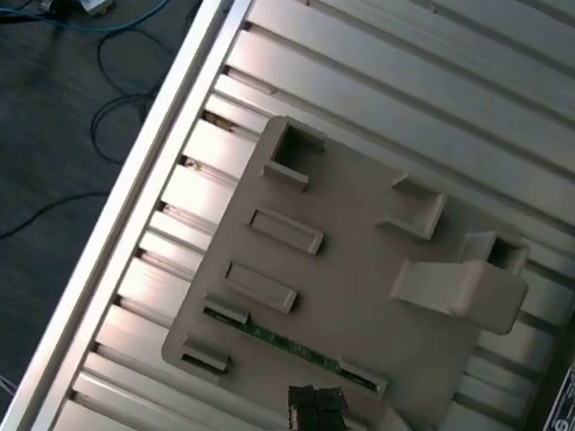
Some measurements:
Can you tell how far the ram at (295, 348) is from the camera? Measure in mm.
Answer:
The ram at (295, 348) sits about 337 mm away.
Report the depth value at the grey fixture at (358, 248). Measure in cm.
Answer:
It's 35.4 cm away.
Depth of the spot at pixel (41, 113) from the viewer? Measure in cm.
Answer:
119.9 cm, roughly.
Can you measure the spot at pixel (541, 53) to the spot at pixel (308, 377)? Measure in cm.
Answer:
~32.0 cm
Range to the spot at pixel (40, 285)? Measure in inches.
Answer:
Looks like 46.0 in.
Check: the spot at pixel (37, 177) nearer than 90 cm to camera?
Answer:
No
